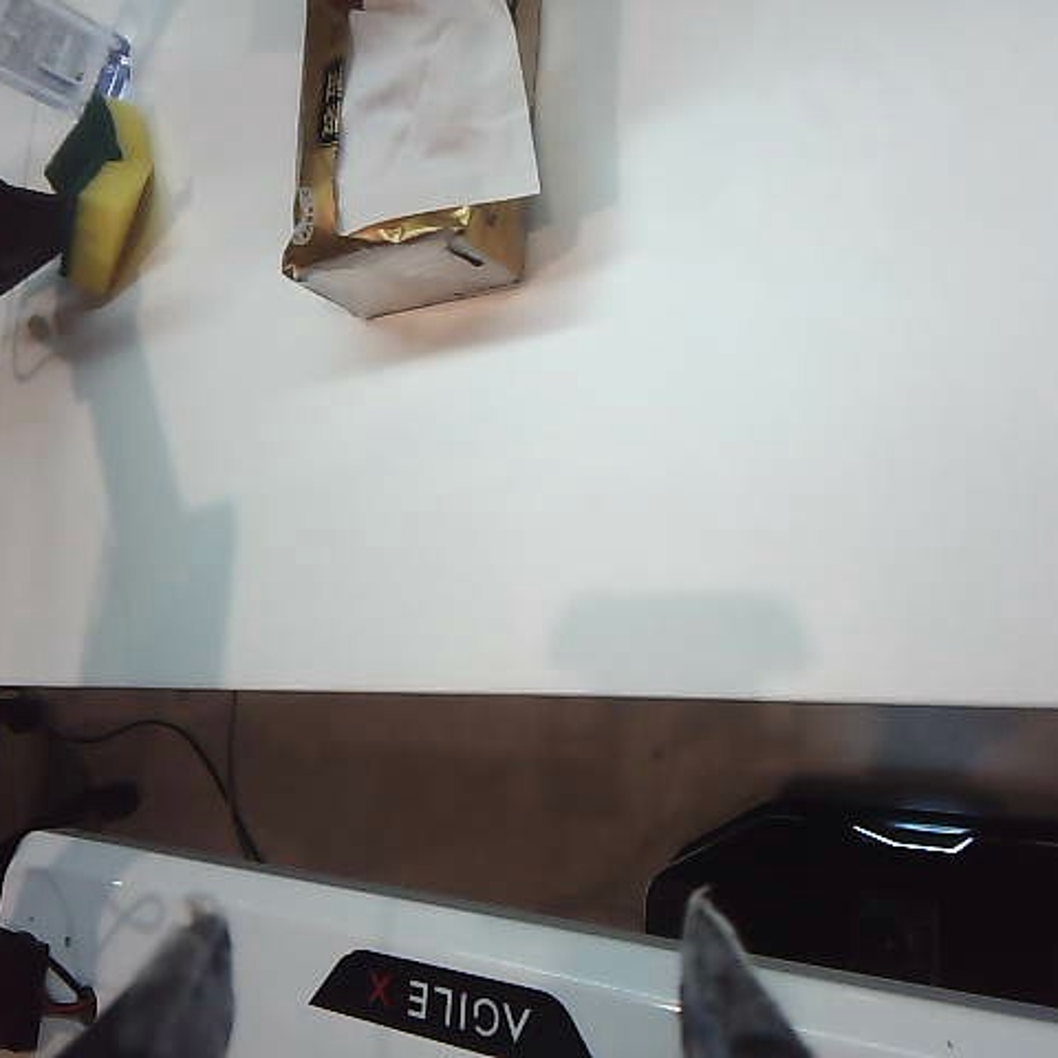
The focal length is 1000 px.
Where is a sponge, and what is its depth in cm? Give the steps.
Pixel: (104, 166)
Edge pixels: (64, 269), (125, 101)
Size in the image = sqrt((125 - 64)^2 + (269 - 101)^2) = 179 px
Physical size ≈ 11.0 cm
Distance from the camera = focal length * physical size / size in the image = 1000 * 11.0 / 179 = 61.5 cm
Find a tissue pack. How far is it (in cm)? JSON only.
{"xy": [461, 252], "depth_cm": 40.9}
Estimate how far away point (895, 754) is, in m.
1.054
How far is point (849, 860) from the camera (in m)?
0.980
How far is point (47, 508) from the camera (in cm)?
63.6
